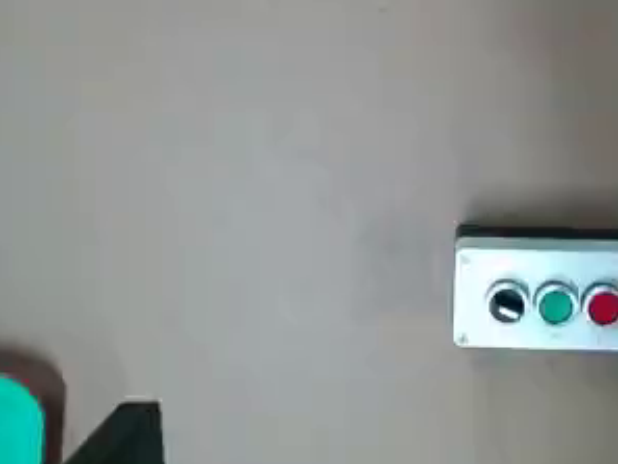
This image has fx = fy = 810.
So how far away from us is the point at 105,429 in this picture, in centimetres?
14.0
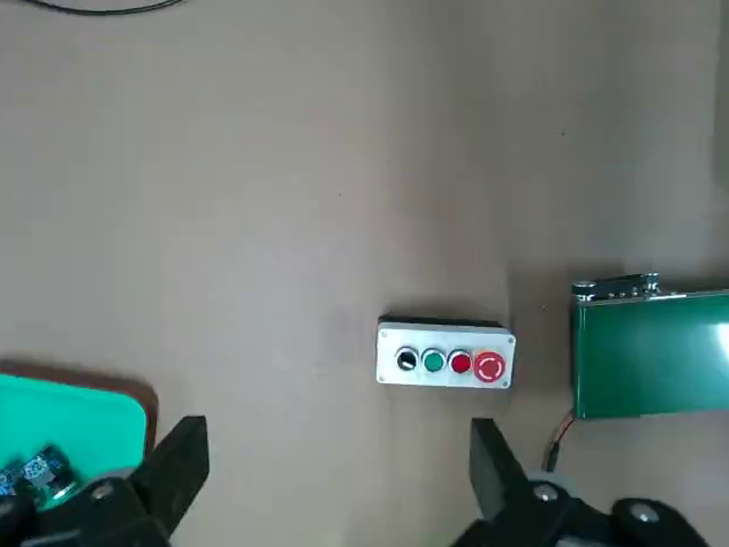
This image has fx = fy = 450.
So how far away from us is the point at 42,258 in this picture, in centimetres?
60.0
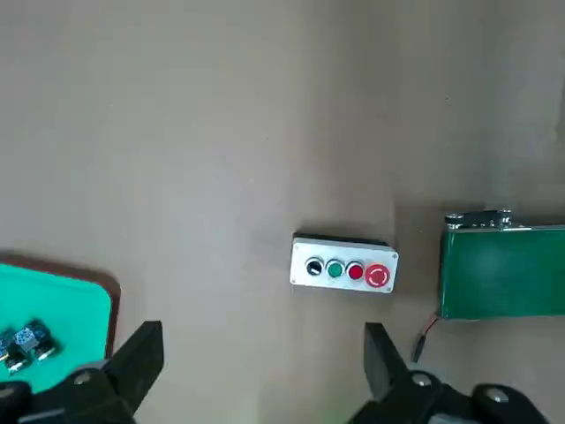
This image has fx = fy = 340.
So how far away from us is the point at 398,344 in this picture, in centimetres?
65.5
